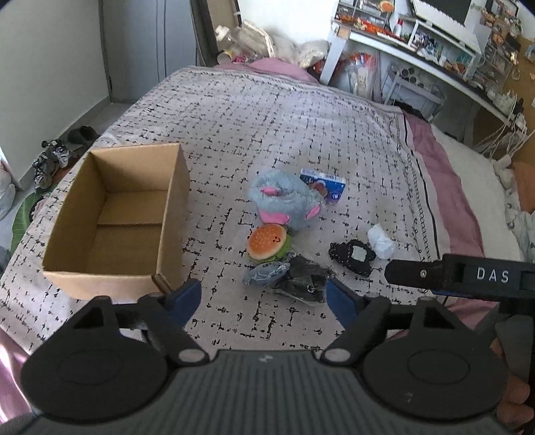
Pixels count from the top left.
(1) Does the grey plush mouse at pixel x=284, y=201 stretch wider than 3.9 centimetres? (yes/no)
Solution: yes
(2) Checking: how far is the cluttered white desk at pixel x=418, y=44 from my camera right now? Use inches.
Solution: 26.8 inches
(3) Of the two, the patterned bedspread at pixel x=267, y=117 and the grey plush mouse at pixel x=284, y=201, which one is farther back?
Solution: the patterned bedspread
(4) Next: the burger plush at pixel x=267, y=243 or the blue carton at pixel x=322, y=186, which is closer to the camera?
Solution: the burger plush
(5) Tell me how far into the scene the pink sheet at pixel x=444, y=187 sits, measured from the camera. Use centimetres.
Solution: 47.1 centimetres
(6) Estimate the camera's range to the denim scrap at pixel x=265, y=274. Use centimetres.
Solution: 26.4 centimetres
